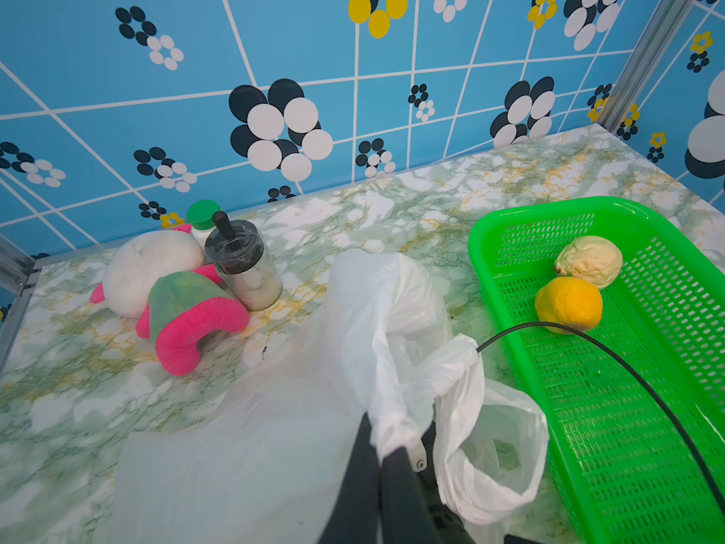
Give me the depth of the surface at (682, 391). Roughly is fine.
14in
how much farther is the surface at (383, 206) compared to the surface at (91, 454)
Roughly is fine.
7in
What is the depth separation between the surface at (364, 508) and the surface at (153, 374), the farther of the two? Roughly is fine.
13in
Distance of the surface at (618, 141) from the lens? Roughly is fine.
24in
